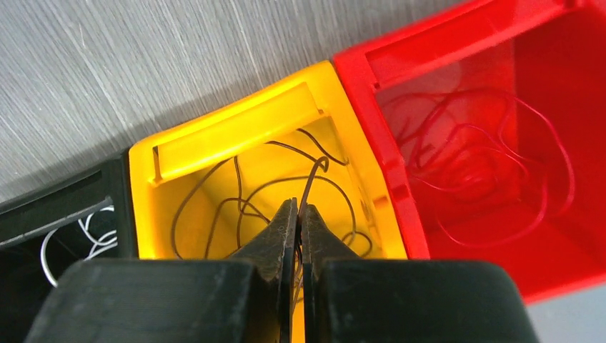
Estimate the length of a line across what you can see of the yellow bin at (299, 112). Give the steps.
Actual size: about 12.1 cm
Opposite edges: (135, 227), (373, 157)
Size in pixels = sqrt((373 - 135)^2 + (227 - 157)^2) = 248 px
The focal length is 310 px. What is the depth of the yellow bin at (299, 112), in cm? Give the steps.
Depth = focal length * actual size / size in pixels = 310 * 12.1 / 248 = 15.1 cm
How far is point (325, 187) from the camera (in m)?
0.223
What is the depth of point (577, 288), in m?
0.186
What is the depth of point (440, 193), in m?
0.236
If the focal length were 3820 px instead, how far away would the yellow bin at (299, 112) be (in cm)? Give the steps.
Depth = focal length * actual size / size in pixels = 3820 * 12.1 / 248 = 186.4 cm
